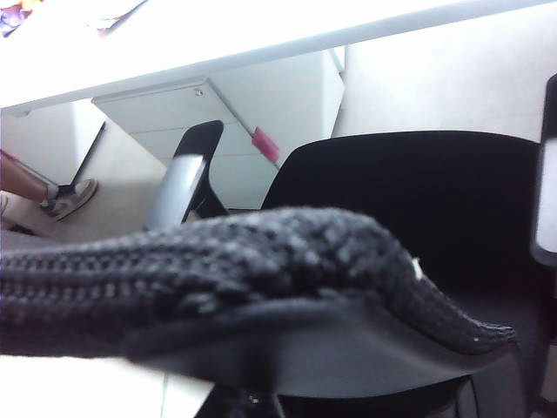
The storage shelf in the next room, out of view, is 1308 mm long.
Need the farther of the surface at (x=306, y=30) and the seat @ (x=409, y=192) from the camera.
My answer is the seat @ (x=409, y=192).
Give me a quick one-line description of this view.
A close-up, tilted view of a black office chair with armrests by a white desk and drawer cabinet, with a person's foot at the left edge.
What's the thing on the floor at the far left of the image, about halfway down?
A shoe on someone's foot
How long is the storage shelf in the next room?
The storage shelf is 1308 mm long.
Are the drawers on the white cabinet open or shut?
The cabinet drawers are shut.
